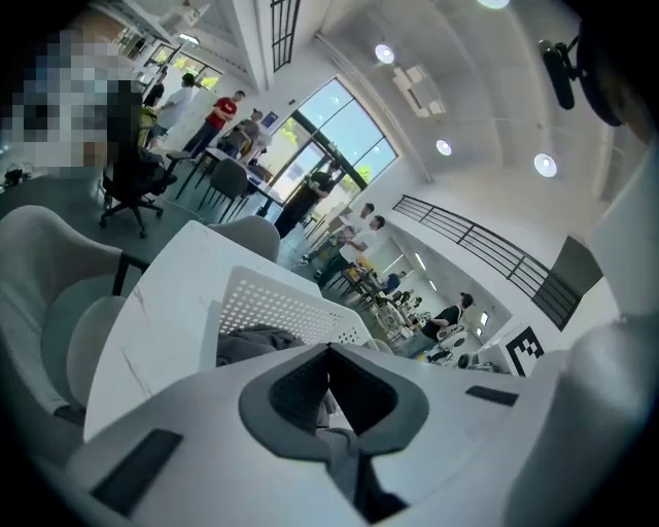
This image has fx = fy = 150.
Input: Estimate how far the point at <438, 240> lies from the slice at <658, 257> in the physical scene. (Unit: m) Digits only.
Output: Not visible.
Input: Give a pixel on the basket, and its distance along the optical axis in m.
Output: <277, 304>, 0.30 metres
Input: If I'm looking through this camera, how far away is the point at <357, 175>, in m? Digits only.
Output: 4.93
